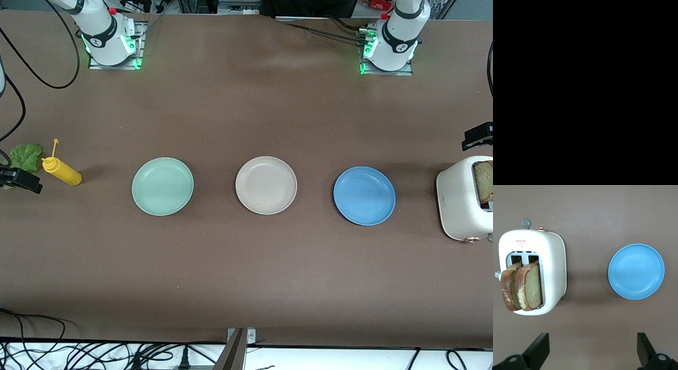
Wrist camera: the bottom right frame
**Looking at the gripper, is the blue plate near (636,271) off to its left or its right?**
right

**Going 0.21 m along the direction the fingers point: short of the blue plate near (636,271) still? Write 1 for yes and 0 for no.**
1

